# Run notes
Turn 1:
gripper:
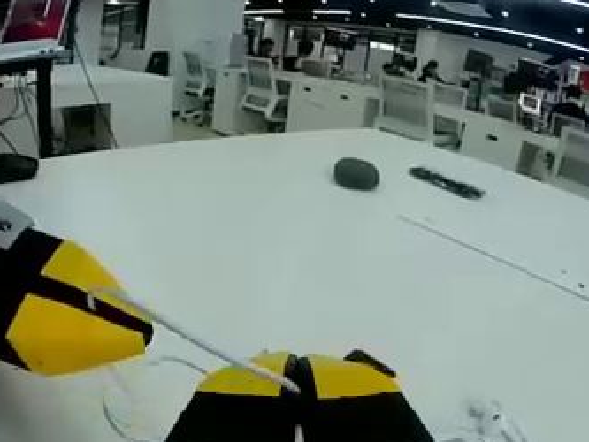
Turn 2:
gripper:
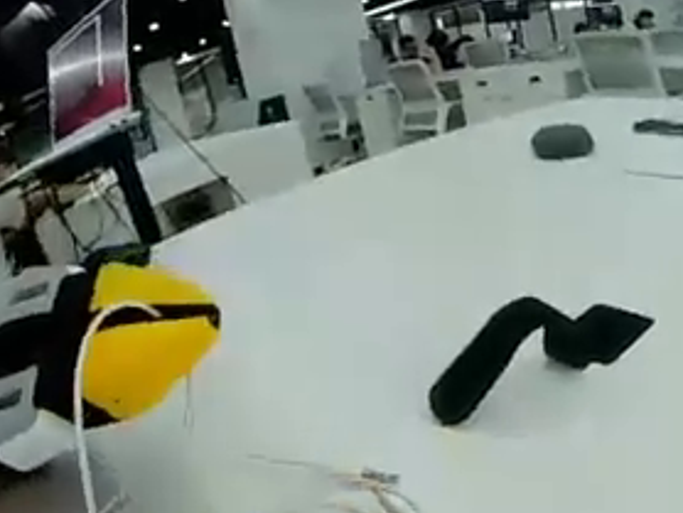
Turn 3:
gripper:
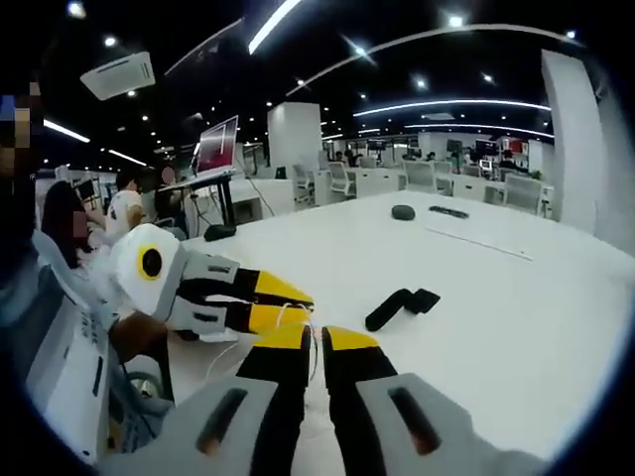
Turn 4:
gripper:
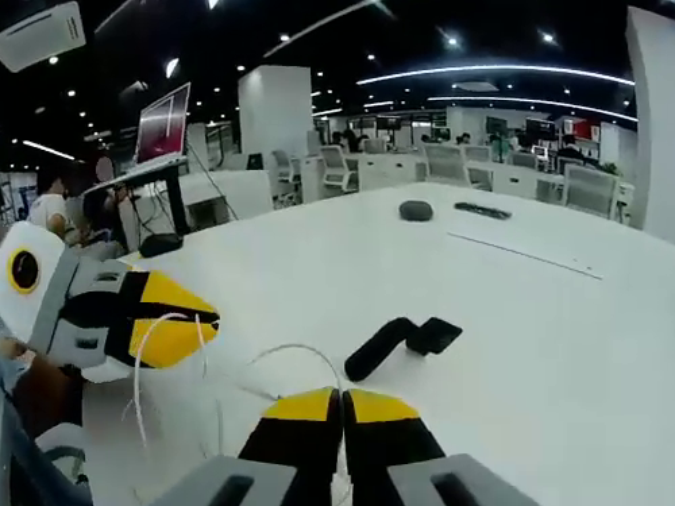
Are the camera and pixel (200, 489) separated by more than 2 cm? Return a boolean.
True
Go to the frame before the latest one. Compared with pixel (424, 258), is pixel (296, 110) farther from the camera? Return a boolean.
True
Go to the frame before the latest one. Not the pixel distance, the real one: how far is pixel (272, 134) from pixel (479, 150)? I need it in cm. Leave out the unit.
494.1
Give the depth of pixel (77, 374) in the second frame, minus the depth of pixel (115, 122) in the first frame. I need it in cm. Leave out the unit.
-173.5
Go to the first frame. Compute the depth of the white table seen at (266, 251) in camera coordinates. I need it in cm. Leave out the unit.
36.7
